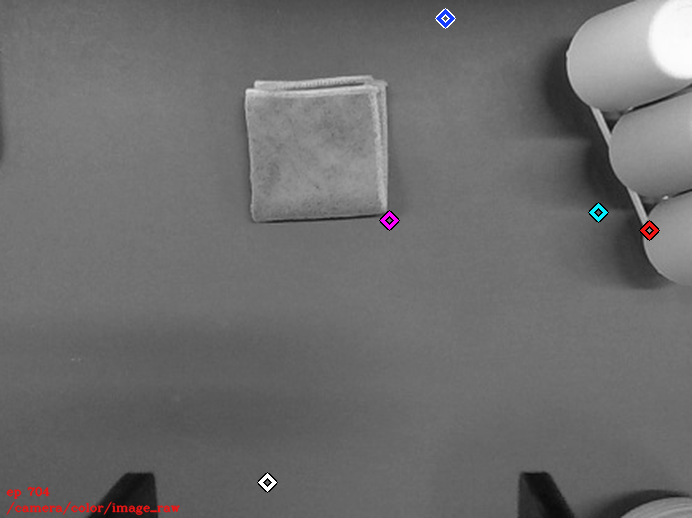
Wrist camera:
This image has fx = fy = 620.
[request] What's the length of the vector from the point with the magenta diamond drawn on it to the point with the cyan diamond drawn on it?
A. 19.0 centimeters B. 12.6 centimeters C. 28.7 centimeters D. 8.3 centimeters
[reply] A. 19.0 centimeters
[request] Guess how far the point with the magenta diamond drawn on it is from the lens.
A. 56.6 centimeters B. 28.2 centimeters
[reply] A. 56.6 centimeters
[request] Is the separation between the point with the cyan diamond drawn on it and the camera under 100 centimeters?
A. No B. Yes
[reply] B. Yes
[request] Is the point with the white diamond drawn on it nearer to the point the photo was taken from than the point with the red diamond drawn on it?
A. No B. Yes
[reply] A. No
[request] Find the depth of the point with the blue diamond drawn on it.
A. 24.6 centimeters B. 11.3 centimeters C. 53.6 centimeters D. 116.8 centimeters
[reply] C. 53.6 centimeters
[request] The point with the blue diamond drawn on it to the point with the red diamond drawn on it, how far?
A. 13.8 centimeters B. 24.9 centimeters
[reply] B. 24.9 centimeters
